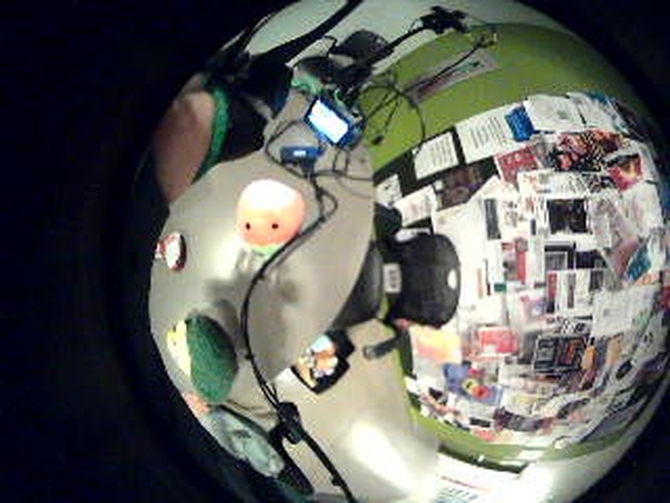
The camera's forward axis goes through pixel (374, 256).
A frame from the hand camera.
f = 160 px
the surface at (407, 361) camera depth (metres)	1.157
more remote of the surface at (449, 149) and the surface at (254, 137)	surface at (449, 149)
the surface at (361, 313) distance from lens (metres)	0.782
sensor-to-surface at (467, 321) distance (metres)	0.752
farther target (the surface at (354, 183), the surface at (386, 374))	surface at (386, 374)
